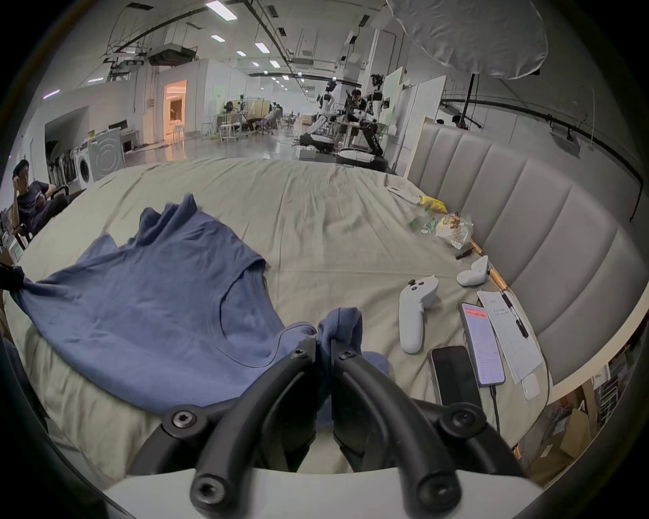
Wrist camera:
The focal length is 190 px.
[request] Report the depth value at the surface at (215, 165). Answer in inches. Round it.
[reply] 27in.
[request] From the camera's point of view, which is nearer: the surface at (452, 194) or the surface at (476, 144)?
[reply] The surface at (476, 144).
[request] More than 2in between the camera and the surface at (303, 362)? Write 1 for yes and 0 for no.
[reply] 1
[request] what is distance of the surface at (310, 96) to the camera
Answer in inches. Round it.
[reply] 191in.
